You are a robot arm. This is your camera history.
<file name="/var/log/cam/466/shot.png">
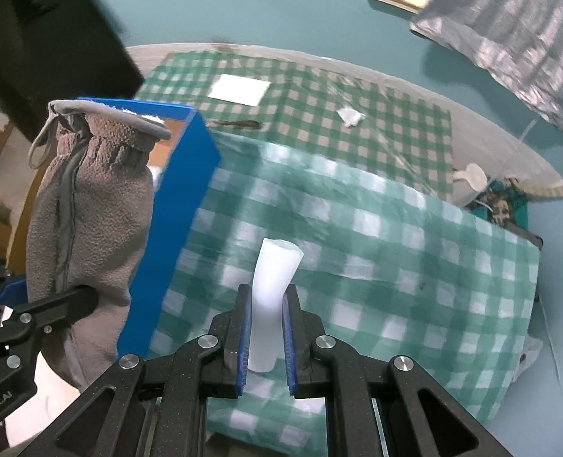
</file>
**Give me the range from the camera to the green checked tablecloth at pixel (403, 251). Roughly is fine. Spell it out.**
Thirty centimetres.

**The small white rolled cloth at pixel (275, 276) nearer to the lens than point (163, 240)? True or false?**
True.

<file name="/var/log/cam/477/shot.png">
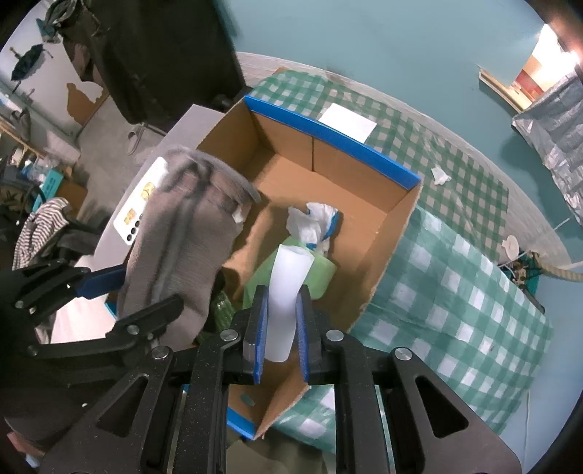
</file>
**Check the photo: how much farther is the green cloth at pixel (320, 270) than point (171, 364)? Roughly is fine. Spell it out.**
Nineteen centimetres.

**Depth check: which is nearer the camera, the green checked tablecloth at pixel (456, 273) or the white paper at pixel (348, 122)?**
The green checked tablecloth.

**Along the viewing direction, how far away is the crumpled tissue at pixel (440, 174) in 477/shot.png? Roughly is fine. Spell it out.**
Sixty-two centimetres.

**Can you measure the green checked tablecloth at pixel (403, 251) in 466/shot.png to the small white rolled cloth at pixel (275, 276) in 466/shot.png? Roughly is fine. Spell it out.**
Twenty-five centimetres.

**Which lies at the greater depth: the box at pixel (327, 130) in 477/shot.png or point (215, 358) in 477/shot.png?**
The box at pixel (327, 130) in 477/shot.png.

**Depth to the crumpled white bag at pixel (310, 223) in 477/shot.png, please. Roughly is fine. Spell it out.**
Twenty-five centimetres.

